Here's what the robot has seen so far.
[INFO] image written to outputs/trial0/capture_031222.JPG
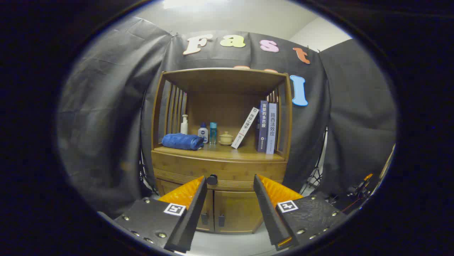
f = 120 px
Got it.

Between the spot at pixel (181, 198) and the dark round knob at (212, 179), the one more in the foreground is the spot at pixel (181, 198).
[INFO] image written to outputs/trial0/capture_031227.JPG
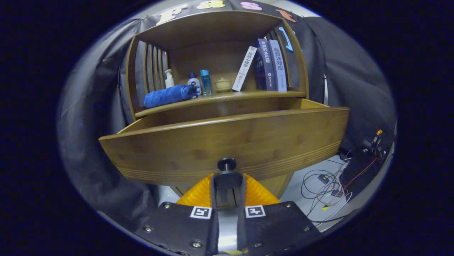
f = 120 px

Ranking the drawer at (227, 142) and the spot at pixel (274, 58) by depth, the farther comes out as the spot at pixel (274, 58).
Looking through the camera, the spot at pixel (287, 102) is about 38.0 cm away.
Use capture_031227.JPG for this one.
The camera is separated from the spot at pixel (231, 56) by 49.7 cm.
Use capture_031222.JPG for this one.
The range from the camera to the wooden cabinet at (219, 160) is 39.1 cm.
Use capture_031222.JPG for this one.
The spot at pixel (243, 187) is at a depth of 38.5 cm.
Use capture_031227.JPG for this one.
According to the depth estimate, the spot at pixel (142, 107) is 30.1 cm from the camera.
